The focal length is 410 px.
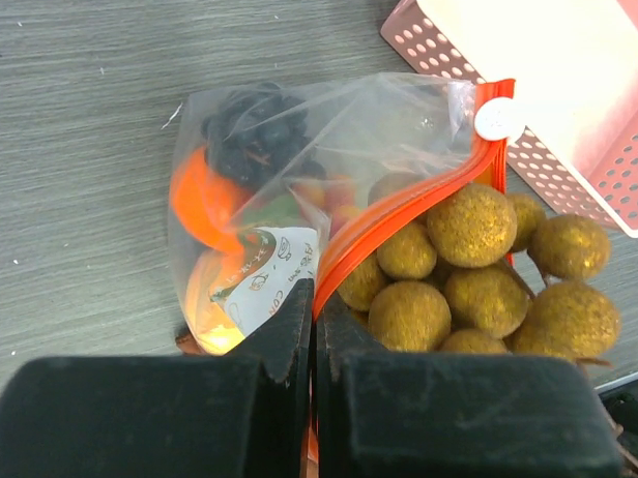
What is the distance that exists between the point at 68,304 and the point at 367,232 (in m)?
0.293

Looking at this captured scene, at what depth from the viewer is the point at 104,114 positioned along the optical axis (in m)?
0.298

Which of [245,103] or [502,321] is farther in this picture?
[245,103]

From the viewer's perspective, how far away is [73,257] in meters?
0.310

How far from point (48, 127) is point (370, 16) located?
26.4cm

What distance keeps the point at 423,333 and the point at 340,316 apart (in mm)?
33

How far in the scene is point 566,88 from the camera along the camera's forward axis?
0.397m

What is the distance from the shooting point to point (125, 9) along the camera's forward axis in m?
0.290

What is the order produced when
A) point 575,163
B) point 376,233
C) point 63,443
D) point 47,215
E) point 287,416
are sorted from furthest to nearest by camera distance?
point 575,163 → point 47,215 → point 376,233 → point 287,416 → point 63,443

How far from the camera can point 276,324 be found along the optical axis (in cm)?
10.2

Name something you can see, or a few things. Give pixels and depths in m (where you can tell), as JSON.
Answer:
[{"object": "round orange toy fruit", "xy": [200, 195]}, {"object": "narrow orange-red zipper strip", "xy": [401, 215], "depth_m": 0.118}]

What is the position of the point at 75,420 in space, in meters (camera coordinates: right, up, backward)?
(-0.019, -0.014, -0.031)

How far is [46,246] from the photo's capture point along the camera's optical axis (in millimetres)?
303

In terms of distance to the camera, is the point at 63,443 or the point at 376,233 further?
the point at 376,233

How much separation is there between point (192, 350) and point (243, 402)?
32.2cm

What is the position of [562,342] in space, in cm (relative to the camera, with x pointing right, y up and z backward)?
(7.2, -3.1, -11.8)

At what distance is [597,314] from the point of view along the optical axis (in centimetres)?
11.6

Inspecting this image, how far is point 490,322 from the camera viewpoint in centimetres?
12.8
